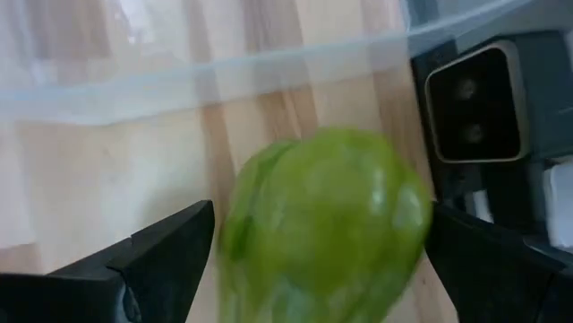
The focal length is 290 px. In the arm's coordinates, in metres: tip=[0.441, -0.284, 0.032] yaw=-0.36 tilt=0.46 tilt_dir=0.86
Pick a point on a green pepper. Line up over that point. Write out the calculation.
Green pepper: at (322, 225)
Where the gripper would land: (316, 215)
Offset right in the image ≈ -0.004 m
Offset up in the image ≈ 0.000 m
Image right, in the arm's axes = (cos(yaw), sin(yaw)) = (cos(-0.36), sin(-0.36)) = (0.936, -0.352)
Image up, in the arm's axes = (-sin(yaw), cos(yaw)) = (0.352, 0.936)
Move = offset right * image right + offset up * image up = -0.004 * (0.936, -0.352) + 0.000 * (0.352, 0.936) = (-0.004, 0.001) m
Target = tip + move = (0.441, -0.284) + (-0.004, 0.001) = (0.437, -0.283) m
Length of the move = sqrt((-0.004)^2 + 0.001^2) = 0.004 m
Lined up to begin with (within 0.02 m)? 0.004 < 0.02, so yes
